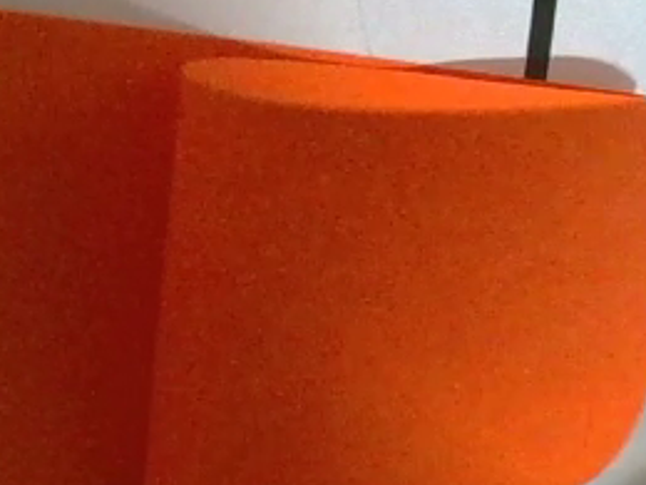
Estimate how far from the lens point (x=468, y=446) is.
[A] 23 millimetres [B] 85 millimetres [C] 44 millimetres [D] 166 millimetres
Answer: B
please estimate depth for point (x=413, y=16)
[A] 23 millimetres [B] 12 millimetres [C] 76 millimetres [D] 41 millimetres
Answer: C
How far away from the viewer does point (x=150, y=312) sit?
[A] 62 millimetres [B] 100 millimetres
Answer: A
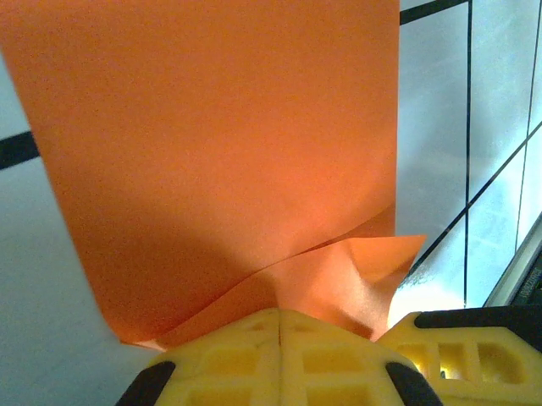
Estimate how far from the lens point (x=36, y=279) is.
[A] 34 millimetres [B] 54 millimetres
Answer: B
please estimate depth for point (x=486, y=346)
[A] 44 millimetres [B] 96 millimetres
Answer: B
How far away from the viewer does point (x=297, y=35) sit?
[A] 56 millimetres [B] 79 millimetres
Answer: B
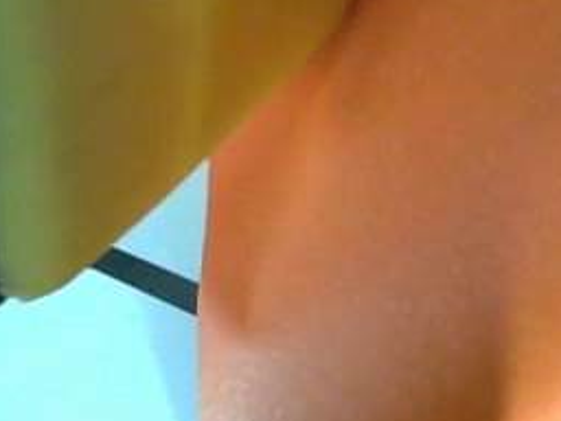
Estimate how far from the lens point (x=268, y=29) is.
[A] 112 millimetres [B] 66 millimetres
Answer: B
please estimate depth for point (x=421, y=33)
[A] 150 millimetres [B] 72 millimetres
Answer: B
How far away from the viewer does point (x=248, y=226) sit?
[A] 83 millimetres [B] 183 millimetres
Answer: A
